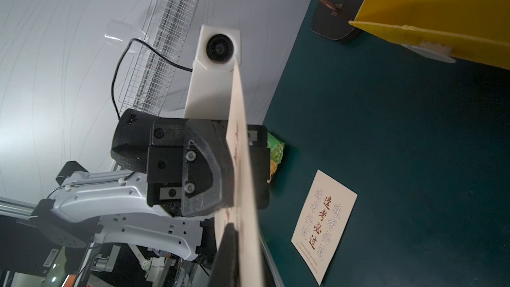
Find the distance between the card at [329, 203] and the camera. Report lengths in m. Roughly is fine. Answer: around 0.37 meters
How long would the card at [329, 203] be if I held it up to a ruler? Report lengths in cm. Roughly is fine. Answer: around 14 centimeters
